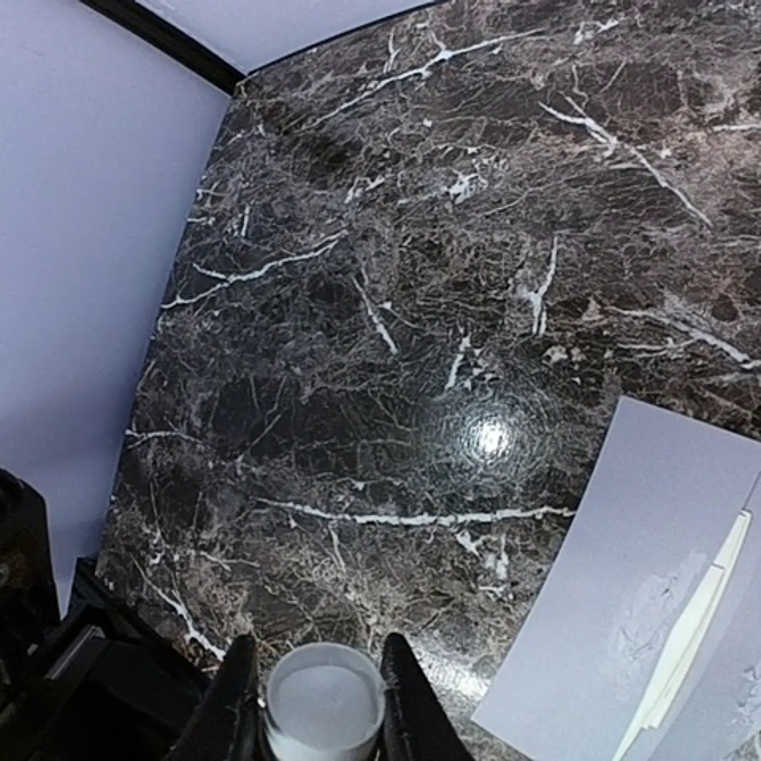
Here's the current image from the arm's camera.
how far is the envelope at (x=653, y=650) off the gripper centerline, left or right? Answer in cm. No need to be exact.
From here, 18 cm right.
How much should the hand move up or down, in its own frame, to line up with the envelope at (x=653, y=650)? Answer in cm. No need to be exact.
Move the gripper 14 cm down.
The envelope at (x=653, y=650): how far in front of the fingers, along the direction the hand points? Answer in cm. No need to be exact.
About 8 cm, forward only.
